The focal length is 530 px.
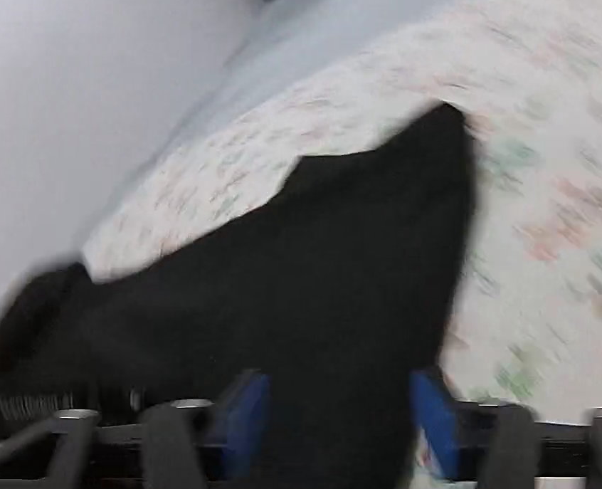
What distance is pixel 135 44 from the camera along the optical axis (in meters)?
1.92

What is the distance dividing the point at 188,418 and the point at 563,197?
0.690 feet

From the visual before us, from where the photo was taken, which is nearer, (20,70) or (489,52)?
(489,52)

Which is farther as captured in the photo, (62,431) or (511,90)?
(511,90)

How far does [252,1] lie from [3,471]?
2.68 metres

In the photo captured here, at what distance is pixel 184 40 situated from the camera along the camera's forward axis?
210.9cm

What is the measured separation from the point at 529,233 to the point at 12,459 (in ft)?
0.74

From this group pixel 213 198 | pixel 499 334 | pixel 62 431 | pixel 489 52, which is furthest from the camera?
pixel 213 198

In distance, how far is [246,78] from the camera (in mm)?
1074

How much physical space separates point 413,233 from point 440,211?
1.9 centimetres

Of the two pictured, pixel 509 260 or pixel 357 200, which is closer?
pixel 509 260

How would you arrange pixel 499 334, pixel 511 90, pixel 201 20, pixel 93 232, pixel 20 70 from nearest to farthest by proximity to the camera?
pixel 499 334, pixel 511 90, pixel 93 232, pixel 20 70, pixel 201 20

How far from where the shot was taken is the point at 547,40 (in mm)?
367

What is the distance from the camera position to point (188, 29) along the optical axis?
2135 millimetres

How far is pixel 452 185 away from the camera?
0.29 meters

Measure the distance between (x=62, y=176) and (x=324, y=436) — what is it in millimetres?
1651

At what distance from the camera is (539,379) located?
0.17 metres

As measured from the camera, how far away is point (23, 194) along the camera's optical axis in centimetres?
152.4

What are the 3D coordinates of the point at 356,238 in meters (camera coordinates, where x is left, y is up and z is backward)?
(-0.033, 0.004, -0.321)

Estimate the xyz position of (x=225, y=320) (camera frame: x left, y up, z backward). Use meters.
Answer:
(0.051, -0.050, -0.350)

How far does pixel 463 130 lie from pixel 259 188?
0.24 m

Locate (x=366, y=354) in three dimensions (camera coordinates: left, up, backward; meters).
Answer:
(-0.030, -0.052, -0.246)

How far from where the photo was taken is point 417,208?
301 mm
